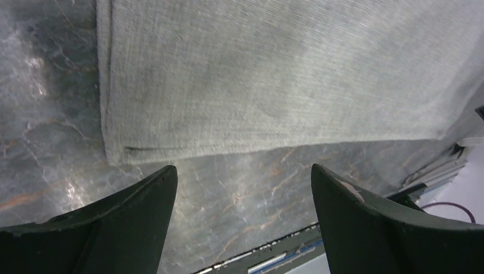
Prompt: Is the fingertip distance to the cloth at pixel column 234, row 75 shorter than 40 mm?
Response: no

